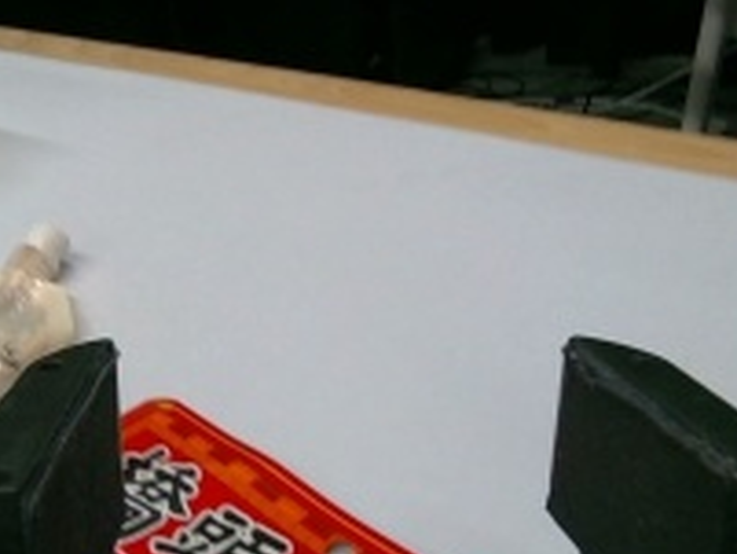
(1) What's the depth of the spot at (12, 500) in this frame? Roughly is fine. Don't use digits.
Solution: six centimetres
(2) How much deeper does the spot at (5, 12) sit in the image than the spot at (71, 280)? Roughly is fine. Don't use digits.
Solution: one hundred six centimetres
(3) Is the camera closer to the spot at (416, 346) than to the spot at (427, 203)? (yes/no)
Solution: yes
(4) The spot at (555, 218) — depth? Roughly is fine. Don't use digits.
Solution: thirty-four centimetres
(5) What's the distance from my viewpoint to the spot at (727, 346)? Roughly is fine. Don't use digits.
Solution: twenty-seven centimetres
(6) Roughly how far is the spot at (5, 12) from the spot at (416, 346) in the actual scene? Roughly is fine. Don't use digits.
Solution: one hundred thirty-eight centimetres
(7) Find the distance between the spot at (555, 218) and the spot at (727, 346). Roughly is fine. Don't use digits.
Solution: nine centimetres
